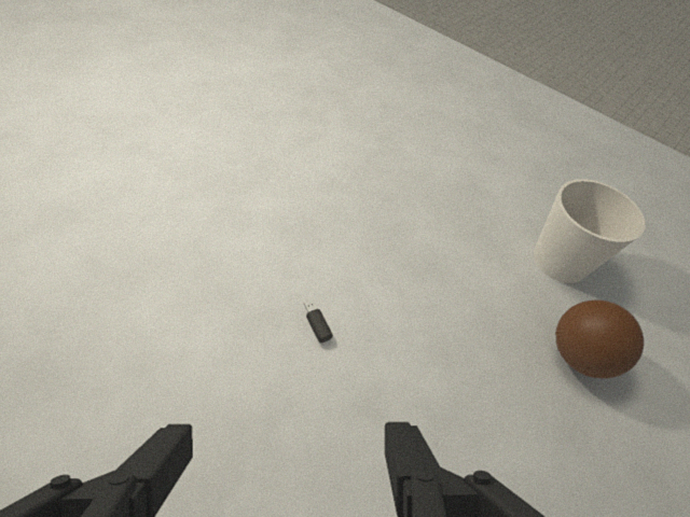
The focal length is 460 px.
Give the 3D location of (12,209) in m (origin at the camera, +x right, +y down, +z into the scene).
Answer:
(-0.326, -0.048, 0.450)

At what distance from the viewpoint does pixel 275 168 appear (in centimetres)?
53.1

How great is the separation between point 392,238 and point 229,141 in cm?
23.4

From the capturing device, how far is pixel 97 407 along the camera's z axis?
1.129 ft

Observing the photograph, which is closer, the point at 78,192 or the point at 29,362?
the point at 29,362

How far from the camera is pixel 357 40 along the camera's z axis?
0.745m

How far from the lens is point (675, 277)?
49.8cm

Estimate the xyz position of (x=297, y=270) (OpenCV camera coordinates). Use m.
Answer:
(-0.046, 0.012, 0.444)

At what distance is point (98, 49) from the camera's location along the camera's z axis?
0.642 meters

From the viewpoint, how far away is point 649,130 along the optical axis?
1927 millimetres

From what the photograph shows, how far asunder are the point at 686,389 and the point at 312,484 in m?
0.344

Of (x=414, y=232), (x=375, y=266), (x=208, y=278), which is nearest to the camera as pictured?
(x=208, y=278)

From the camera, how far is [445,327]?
423 millimetres

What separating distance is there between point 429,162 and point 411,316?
0.756 ft

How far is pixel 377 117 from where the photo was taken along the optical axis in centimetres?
61.7

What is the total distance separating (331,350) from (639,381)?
27.9cm

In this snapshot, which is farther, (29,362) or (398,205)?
(398,205)
